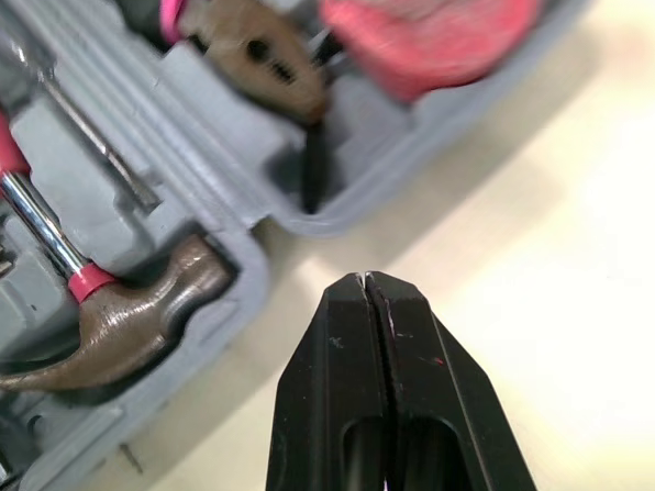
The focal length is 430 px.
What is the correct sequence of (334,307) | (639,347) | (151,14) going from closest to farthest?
(334,307) → (639,347) → (151,14)

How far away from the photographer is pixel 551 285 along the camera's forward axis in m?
0.13

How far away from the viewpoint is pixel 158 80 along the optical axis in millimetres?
143

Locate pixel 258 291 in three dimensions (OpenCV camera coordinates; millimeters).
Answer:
(-20, 14, 126)

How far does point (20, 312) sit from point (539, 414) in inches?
6.27

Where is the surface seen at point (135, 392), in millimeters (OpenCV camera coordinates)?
(-56, 43, 125)

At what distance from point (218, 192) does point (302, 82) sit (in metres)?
0.04

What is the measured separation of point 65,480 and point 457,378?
0.404 feet

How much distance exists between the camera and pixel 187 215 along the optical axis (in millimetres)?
132

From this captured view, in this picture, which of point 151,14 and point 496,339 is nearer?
point 496,339

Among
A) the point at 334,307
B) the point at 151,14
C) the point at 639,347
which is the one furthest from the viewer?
the point at 151,14

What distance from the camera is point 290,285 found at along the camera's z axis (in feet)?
0.44

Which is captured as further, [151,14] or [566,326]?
[151,14]

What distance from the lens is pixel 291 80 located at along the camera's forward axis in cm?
13.4

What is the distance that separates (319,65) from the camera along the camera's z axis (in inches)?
5.59

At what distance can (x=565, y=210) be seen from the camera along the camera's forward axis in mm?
130

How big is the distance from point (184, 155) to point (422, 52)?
79 mm

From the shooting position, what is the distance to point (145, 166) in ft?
0.45

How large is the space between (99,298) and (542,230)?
13.7 centimetres

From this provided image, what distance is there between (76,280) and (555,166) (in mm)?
154

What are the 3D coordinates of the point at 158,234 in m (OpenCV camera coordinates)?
(-0.052, -0.003, 0.132)

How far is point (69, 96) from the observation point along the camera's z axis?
145mm

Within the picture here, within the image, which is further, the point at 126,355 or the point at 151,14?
the point at 151,14
